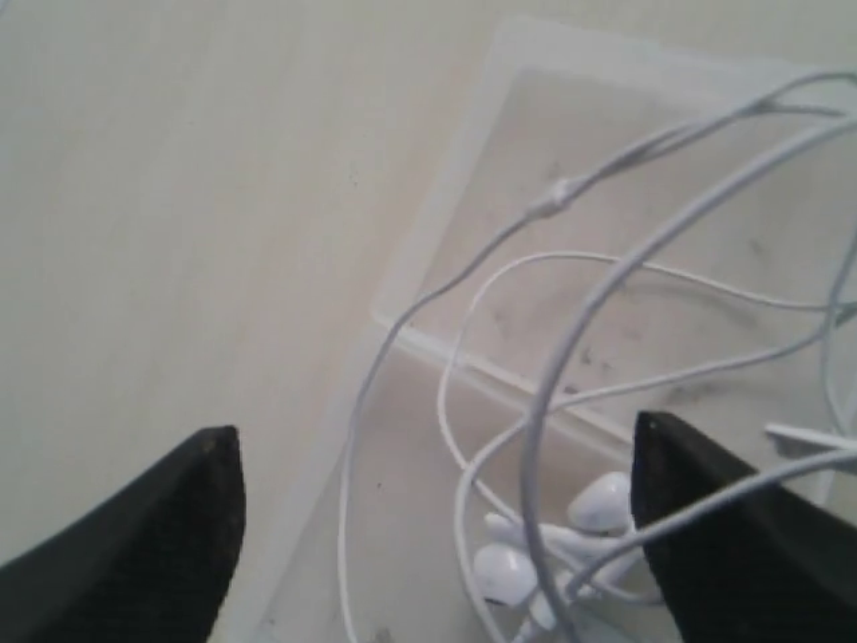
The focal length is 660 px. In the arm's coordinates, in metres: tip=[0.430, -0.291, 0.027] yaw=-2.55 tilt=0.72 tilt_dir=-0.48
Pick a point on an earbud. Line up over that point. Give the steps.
Earbud: at (504, 572)
Spot straight below the gripper: (515, 466)
Error right in the image ≈ -0.003 m
Error up in the image ≈ -0.024 m
Image right, in the arm's axes = (cos(yaw), sin(yaw)) = (cos(-2.55), sin(-2.55)) = (-0.830, -0.558)
Image up, in the arm's axes = (-sin(yaw), cos(yaw)) = (0.558, -0.830)
Move = error right * image right + error up * image up = -0.003 * (-0.830, -0.558) + (-0.024) * (0.558, -0.830) = (-0.011, 0.022) m
Target = tip + move = (0.430, -0.291) + (-0.011, 0.022) = (0.419, -0.269) m
Length of the move = sqrt((-0.011)^2 + 0.022^2) = 0.025 m
Lined up already (within 0.02 m)? 0.025 >= 0.02, so no
